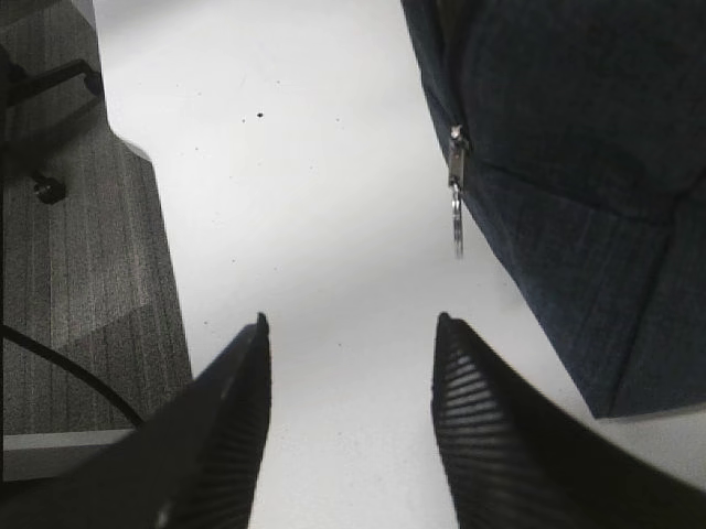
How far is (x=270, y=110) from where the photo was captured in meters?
0.333

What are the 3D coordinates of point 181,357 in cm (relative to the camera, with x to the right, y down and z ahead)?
(-38.8, 25.2, 121.0)

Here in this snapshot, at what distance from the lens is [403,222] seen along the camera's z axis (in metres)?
0.262

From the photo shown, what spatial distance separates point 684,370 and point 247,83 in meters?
0.293

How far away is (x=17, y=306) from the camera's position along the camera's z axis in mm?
1430

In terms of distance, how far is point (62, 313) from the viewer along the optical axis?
1371 millimetres

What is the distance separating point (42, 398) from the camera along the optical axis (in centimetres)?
125.9

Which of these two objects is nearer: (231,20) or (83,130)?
(231,20)

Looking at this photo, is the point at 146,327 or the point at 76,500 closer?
the point at 76,500

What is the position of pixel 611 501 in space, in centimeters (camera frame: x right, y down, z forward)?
(2.8, 2.8, 5.9)

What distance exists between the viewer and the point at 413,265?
0.248 metres

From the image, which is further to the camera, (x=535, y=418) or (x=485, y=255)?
(x=485, y=255)

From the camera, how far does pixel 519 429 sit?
0.077 m

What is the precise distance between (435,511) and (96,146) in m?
1.758

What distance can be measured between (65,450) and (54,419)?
71.9cm

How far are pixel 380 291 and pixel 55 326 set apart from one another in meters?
1.354

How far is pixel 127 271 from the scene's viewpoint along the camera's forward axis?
1.382 meters
